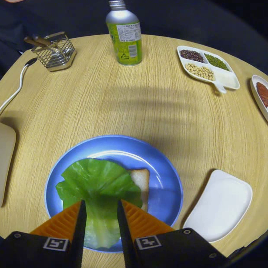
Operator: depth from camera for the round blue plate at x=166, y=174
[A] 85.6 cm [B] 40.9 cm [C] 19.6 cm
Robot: C
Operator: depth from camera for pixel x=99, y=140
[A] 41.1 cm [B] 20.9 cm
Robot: B
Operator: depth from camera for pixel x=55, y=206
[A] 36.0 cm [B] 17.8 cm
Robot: B
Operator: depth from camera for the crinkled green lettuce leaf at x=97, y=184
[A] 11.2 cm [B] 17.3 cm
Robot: B
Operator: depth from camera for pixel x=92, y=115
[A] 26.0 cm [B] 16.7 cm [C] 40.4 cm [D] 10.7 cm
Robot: A
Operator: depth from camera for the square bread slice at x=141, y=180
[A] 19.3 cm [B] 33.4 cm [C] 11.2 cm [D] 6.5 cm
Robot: A
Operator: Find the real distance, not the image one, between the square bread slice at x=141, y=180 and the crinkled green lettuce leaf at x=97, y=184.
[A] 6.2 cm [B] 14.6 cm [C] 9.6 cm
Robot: A
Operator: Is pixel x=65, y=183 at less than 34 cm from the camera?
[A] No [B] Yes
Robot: B
